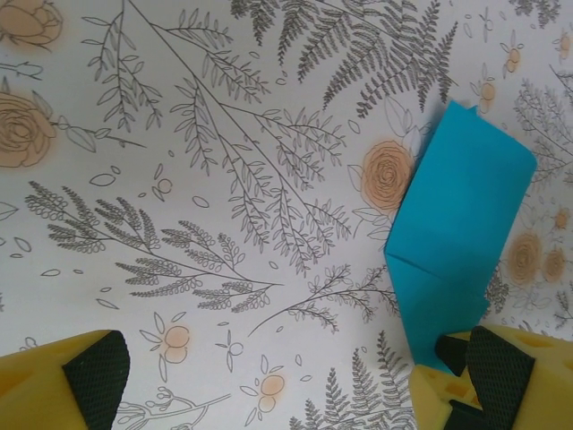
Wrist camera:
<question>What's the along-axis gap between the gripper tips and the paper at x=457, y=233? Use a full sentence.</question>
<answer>The remaining forward travel before the fingers are even with the paper at x=457, y=233 is 12.9 centimetres.</answer>
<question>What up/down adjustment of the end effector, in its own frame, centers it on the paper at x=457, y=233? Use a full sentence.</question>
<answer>The gripper's vertical error to the paper at x=457, y=233, expressed in its own frame, is 3.7 centimetres down.</answer>
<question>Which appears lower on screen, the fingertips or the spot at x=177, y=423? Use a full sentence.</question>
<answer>The spot at x=177, y=423 is lower in the camera image.</answer>
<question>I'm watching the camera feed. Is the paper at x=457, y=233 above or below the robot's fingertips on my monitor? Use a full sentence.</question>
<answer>The paper at x=457, y=233 appears above the robot's fingertips in the frame.</answer>
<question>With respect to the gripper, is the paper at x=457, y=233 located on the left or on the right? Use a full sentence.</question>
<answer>Aligning the TCP with the paper at x=457, y=233 requires a shift to the right.</answer>
